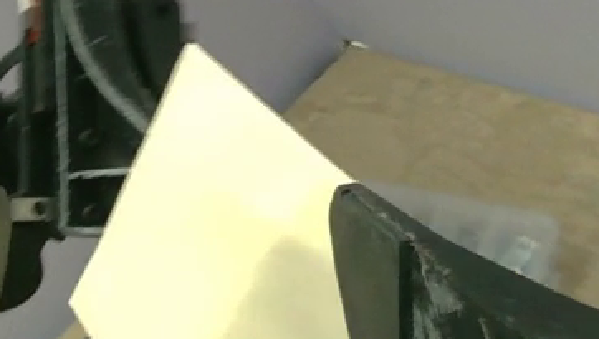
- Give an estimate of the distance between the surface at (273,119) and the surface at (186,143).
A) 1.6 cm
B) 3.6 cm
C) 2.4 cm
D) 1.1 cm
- B
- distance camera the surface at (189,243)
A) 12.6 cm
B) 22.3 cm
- B
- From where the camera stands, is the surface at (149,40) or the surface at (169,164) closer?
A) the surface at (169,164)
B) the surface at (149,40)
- A
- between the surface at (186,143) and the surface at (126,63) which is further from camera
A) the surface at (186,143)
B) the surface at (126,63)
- B
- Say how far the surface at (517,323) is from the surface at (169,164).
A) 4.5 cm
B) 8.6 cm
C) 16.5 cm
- C
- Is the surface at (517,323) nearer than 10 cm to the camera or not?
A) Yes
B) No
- A
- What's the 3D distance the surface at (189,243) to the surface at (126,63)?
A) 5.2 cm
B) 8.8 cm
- B
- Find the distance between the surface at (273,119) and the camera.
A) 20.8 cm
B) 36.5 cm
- A
